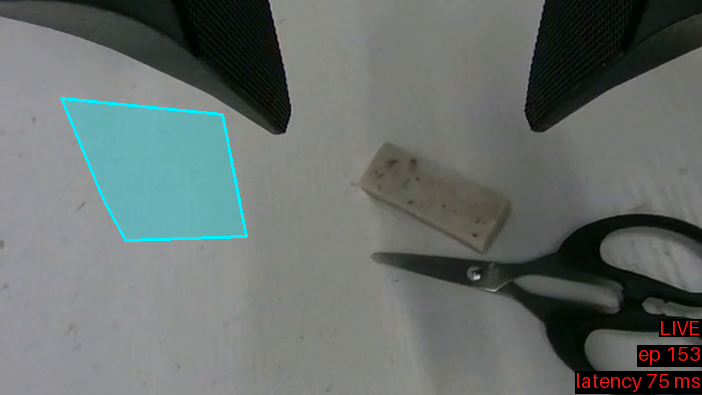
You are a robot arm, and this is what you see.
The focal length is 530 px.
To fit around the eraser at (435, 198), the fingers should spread 0.8 inches.
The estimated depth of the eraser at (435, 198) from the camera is 7.3 inches.
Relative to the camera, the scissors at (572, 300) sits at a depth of 6.6 inches.
